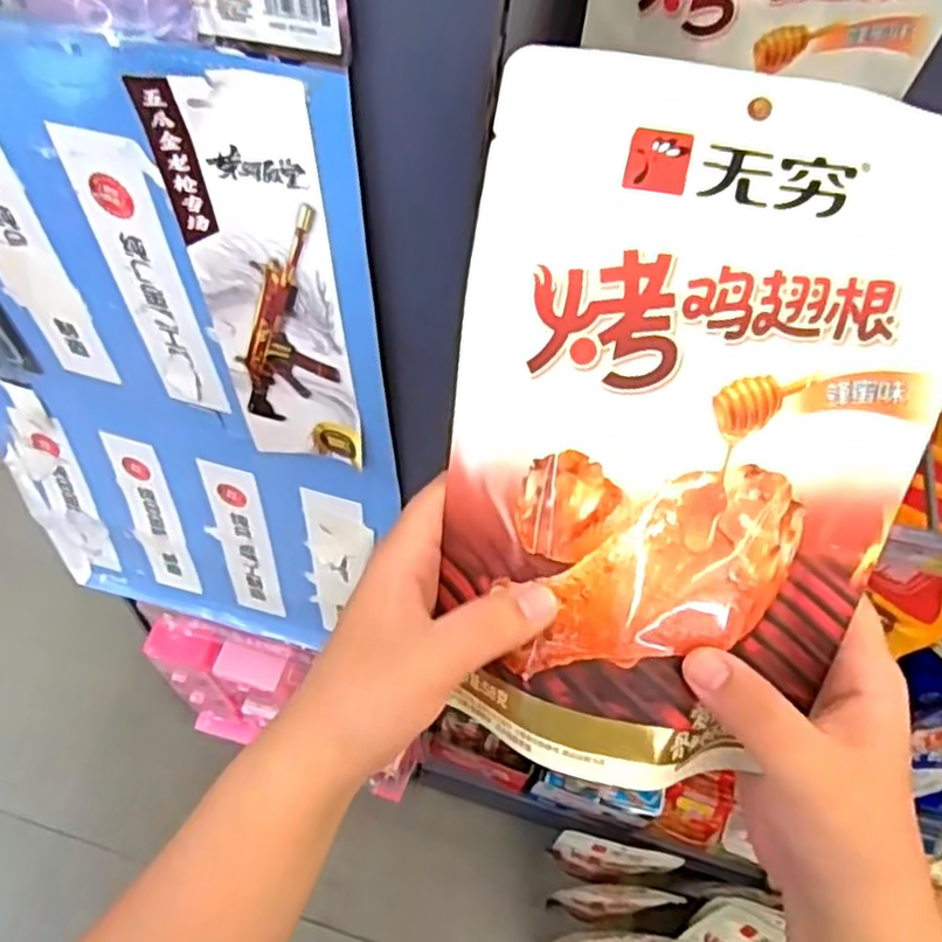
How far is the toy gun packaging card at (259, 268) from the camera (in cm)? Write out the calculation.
Opposite edges: (211, 69), (277, 453)
True span ≈ 21.0 cm
Span in pixels = √((277 - 211)² + (453 - 69)²) = 390 px
Focal length ≈ 800 px
Depth = focal length · true span / span in pixels = 800 · 21.0 / 390 = 43.1 cm
